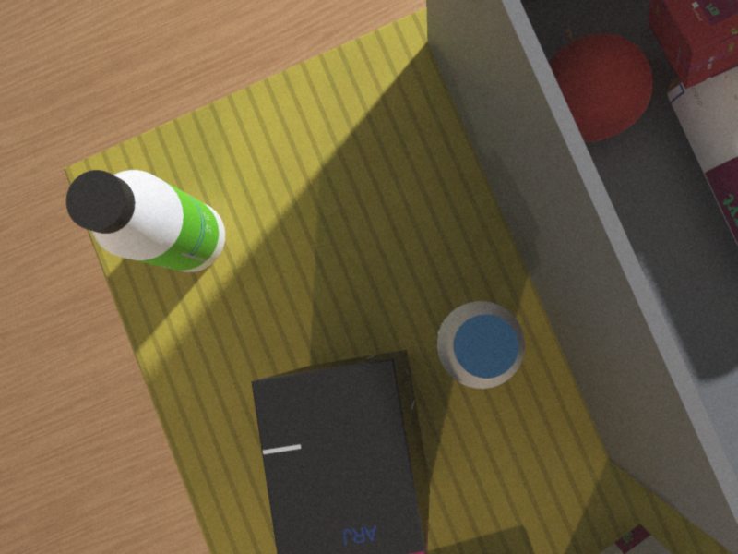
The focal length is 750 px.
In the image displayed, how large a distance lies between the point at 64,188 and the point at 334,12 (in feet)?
1.966

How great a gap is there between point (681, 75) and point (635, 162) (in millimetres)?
69

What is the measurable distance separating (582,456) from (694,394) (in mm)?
227

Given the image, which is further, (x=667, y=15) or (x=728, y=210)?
(x=728, y=210)

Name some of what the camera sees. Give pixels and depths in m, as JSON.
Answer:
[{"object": "box", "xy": [344, 457], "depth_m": 0.333}, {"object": "bottle", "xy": [146, 220], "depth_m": 0.392}]

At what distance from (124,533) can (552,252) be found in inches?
47.08

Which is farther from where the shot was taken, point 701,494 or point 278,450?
point 278,450

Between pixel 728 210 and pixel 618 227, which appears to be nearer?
pixel 618 227

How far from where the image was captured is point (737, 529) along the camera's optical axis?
26.2cm

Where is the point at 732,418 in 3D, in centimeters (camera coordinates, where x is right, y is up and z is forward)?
(21.1, -8.2, 43.6)

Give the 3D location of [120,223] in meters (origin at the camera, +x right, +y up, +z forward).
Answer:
(-0.123, 0.026, 0.373)

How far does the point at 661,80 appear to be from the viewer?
48.8cm

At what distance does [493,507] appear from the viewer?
0.481 metres

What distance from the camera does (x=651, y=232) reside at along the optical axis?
0.481m

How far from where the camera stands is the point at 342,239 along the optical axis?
0.502 meters

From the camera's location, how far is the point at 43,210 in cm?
140.3

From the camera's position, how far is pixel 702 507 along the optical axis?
29.7 centimetres

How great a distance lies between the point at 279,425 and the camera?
0.337m
